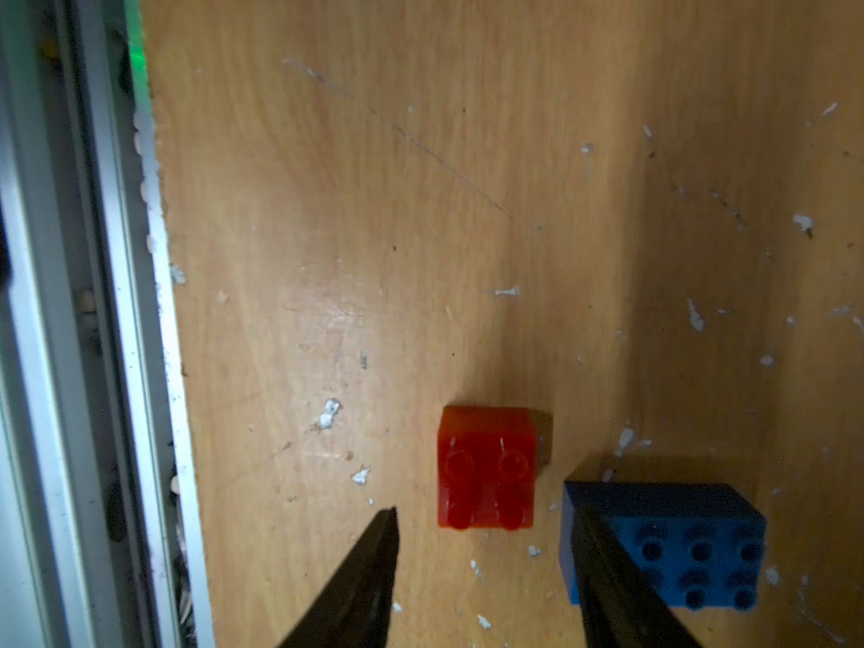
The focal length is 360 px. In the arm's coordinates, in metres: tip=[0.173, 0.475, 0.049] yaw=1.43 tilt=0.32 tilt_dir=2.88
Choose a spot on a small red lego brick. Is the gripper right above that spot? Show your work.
Small red lego brick: at (486, 468)
Spot straight below the gripper: (475, 482)
Error right in the image ≈ 0.003 m
Error up in the image ≈ 0.005 m
Image right, in the arm's axes = (cos(yaw), sin(yaw)) = (cos(1.43), sin(1.43)) = (0.140, 0.990)
Image up, in the arm's axes = (-sin(yaw), cos(yaw)) = (-0.990, 0.140)
Move = error right × image right + error up × image up = 0.003 × (0.140, 0.990) + 0.005 × (-0.990, 0.140) = (-0.005, 0.004) m
New position = tip + move = (0.173, 0.475) + (-0.005, 0.004) = (0.168, 0.479) m
Distance to move = √((-0.005)² + 0.004²) = 0.006 m
Lined up (within 0.02 m)? 0.006 < 0.02, so yes
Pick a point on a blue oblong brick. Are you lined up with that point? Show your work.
Blue oblong brick: at (680, 544)
Spot straight below the gripper: (475, 482)
Error right in the image ≈ 0.068 m
Error up in the image ≈ -0.022 m
Image right, in the arm's axes = (cos(yaw), sin(yaw)) = (cos(1.43), sin(1.43)) = (0.140, 0.990)
Image up, in the arm's axes = (-sin(yaw), cos(yaw)) = (-0.990, 0.140)
Move = error right × image right + error up × image up = 0.068 × (0.140, 0.990) + (-0.022) × (-0.990, 0.140) = (0.031, 0.064) m
New position = tip + move = (0.173, 0.475) + (0.031, 0.064) = (0.204, 0.539) m
Distance to move = √(0.031² + 0.064²) = 0.071 m
Lined up (within 0.02 m)? 0.071 ≥ 0.02, so no
